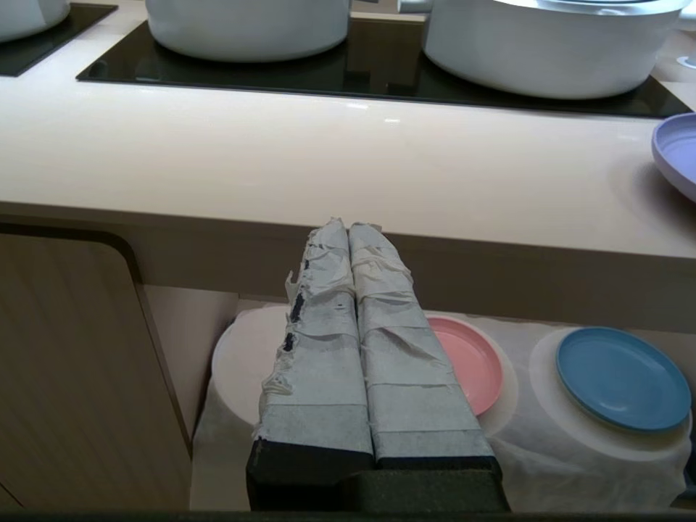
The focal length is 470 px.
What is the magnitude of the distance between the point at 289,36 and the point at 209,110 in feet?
0.548

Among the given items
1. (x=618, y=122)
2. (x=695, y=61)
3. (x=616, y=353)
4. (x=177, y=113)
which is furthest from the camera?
(x=616, y=353)

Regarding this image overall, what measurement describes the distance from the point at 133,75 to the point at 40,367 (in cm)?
39.0

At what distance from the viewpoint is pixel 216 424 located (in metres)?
0.711

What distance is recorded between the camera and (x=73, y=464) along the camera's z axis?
2.409 feet

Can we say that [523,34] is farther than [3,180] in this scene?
Yes

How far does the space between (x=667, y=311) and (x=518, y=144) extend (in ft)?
0.710

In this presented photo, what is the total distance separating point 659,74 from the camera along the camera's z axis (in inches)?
28.24

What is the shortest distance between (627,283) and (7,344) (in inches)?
25.32

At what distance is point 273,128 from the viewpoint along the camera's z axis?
20.41 inches

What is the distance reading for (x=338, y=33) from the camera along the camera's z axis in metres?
0.665

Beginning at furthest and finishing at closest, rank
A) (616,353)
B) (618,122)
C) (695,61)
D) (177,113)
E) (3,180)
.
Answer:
(616,353)
(695,61)
(618,122)
(177,113)
(3,180)

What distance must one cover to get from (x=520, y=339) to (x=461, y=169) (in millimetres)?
507

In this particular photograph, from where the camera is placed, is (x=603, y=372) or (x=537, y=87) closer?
(x=537, y=87)

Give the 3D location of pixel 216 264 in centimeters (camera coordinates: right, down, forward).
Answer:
(-12.0, 0.3, 42.0)

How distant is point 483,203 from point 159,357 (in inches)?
14.99

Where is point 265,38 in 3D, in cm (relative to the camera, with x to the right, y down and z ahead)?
(-11.0, -29.2, 61.3)

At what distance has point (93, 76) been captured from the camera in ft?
1.918

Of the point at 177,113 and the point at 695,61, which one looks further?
the point at 695,61

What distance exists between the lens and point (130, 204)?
1.306 feet

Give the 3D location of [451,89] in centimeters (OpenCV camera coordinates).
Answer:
(13.1, -22.3, 63.0)

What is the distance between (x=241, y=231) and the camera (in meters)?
0.397

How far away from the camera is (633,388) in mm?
810
